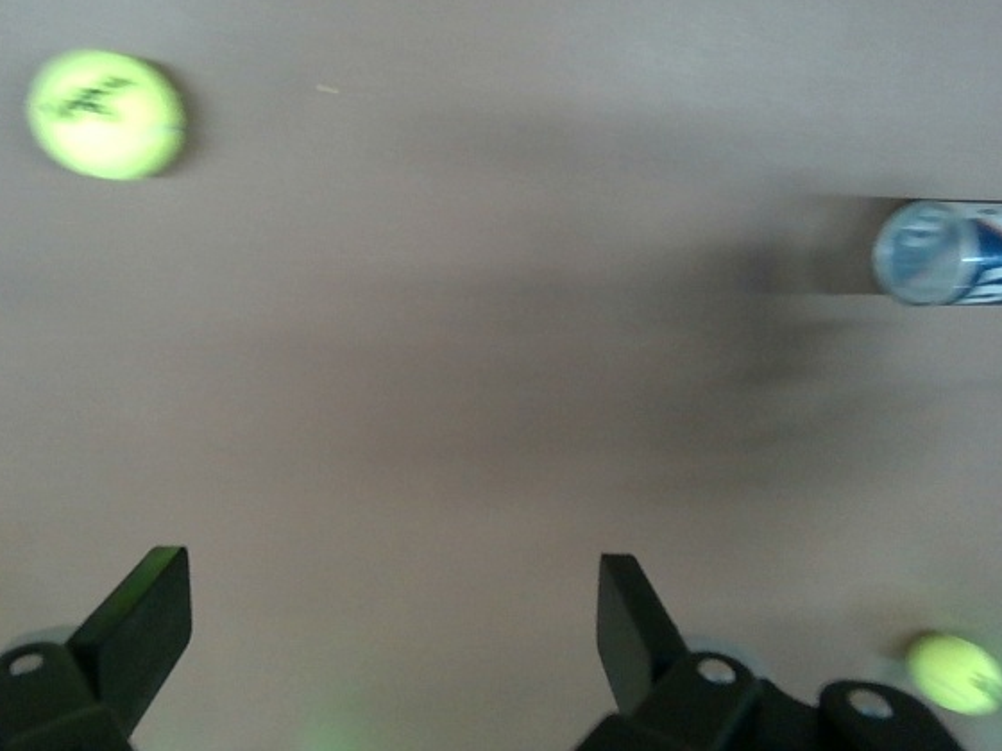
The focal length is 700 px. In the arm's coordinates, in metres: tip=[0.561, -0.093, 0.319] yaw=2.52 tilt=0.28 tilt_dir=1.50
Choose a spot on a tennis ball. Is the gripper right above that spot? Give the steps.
Tennis ball: pixel (104, 111)
Spot straight below the gripper: (351, 272)
Gap right in the image ≈ -0.122 m
Gap up in the image ≈ 0.109 m
Image right, in the arm's axes = (cos(yaw), sin(yaw)) = (cos(2.52), sin(2.52)) = (-0.813, 0.582)
Image up, in the arm's axes = (-sin(yaw), cos(yaw)) = (-0.582, -0.813)
Move = gap right · image right + gap up · image up = -0.122 · (-0.813, 0.582) + 0.109 · (-0.582, -0.813) = (0.036, -0.160) m
New position = tip + move = (0.561, -0.093) + (0.036, -0.160) = (0.597, -0.253) m
Distance to move = √(0.036² + (-0.160)²) = 0.164 m
Lined up (within 0.02 m)? 0.164 ≥ 0.02, so no
